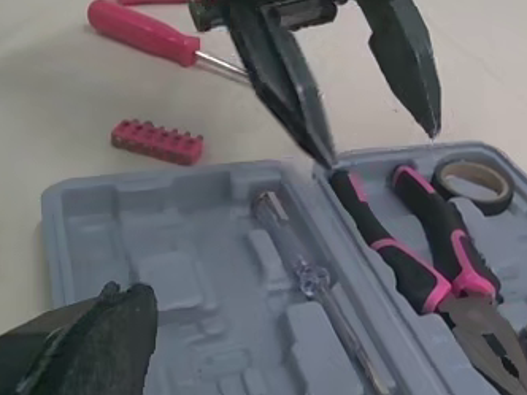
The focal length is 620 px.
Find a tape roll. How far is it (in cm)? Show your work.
Position in the image: (481, 183)
Endpoints: (436, 167), (512, 199)
Size in pixels = √((512 - 436)² + (199 - 167)²) = 82 px
Actual size ≈ 4.4 cm
Distance = focal length × actual size / size in pixels = 620 × 4.4 / 82 = 33.3 cm
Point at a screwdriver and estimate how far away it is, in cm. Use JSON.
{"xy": [111, 19], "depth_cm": 41.6}
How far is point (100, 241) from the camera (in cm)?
26.2
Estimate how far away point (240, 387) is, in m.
0.216
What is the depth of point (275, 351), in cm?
23.2
